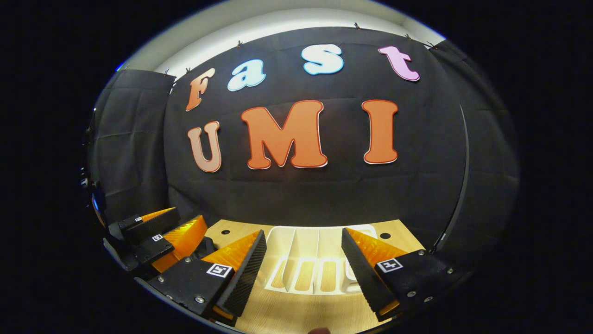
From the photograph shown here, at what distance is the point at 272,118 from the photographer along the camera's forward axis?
555 mm

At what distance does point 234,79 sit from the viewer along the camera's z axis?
0.554 meters

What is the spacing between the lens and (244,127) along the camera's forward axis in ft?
1.965

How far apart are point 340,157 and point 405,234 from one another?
19.57 inches

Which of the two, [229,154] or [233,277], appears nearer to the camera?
[233,277]

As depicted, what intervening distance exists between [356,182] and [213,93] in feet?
2.821

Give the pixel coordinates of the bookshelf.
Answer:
(305, 269)

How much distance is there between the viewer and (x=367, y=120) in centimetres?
47.4

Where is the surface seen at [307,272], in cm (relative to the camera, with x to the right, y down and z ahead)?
(3.5, 38.9, 39.4)

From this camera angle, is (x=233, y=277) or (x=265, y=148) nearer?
(x=233, y=277)

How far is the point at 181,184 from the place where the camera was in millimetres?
811

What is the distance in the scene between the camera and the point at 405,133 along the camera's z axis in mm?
450

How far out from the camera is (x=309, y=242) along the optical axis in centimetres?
44.9

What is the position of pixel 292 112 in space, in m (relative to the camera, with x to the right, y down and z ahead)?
(-0.019, -0.257, 0.530)

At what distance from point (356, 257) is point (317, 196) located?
532 millimetres

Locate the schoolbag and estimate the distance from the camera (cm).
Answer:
(208, 246), 46.2 cm

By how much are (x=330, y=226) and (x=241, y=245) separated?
2.072ft

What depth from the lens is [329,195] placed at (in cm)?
60.9

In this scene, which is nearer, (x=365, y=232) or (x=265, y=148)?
(x=365, y=232)

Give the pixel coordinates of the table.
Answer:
[296,315]
